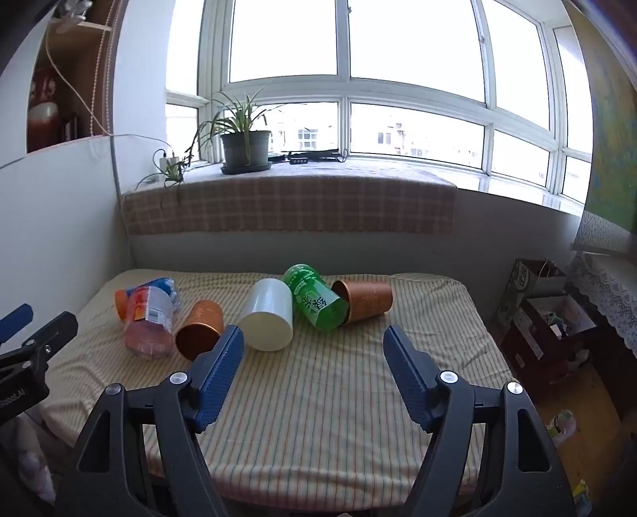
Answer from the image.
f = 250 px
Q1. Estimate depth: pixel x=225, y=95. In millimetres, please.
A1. 974 mm

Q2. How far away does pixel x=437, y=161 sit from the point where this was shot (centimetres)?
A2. 115.4 cm

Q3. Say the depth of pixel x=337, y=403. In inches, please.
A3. 10.0 in

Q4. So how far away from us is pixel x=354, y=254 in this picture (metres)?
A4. 0.589 m

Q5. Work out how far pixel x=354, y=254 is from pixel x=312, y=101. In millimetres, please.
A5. 931 mm

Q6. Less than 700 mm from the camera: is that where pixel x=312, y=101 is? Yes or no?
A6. No

